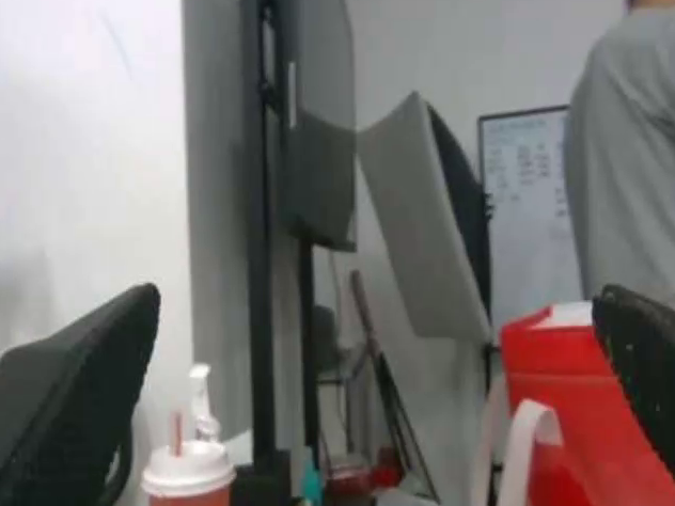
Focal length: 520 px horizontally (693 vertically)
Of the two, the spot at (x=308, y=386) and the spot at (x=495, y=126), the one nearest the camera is the spot at (x=308, y=386).
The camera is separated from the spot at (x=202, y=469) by 48 centimetres.
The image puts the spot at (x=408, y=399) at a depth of 311 centimetres.
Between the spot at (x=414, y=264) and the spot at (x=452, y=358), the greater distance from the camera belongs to the spot at (x=452, y=358).
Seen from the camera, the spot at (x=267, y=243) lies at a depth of 107 centimetres.
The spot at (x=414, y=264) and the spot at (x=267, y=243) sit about 107 centimetres from each other.
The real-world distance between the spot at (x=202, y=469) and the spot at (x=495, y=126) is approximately 254 centimetres.
